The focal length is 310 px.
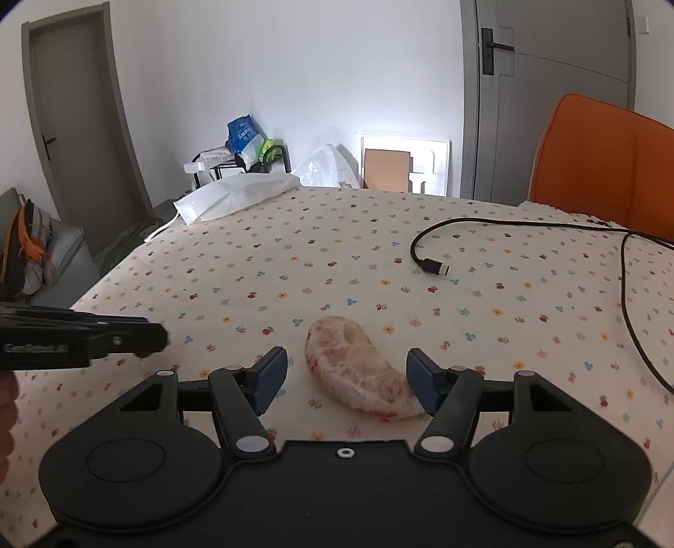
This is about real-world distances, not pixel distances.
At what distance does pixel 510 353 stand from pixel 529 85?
1.394 metres

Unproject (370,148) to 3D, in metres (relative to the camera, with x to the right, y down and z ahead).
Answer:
(0.124, -0.653, 1.473)

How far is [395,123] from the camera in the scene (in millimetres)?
1373

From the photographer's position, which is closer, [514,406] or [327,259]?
[514,406]

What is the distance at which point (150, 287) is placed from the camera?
26.8 cm

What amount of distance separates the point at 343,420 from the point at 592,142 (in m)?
0.556

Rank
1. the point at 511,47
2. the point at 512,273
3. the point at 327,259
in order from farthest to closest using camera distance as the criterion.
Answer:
the point at 511,47
the point at 327,259
the point at 512,273

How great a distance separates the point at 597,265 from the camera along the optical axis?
8.87 inches

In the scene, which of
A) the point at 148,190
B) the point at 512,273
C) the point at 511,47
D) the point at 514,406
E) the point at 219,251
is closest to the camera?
the point at 514,406

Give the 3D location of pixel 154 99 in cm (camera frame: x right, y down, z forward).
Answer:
(-142.3, -133.5, 173.0)

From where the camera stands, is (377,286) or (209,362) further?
(377,286)

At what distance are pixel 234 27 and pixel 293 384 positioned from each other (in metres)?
1.955

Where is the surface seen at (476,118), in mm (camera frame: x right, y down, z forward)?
(592, -725, 1194)

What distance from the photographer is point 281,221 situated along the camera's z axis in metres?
0.340

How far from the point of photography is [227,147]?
1.634 m

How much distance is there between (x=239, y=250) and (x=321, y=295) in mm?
121

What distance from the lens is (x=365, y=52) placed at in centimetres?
119.9

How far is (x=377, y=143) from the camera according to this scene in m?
1.446

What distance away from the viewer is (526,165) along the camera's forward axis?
3.965 ft

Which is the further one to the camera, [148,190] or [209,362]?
[148,190]

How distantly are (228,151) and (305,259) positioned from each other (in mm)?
1653

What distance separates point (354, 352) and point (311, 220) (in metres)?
0.201

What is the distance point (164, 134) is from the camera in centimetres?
189.5
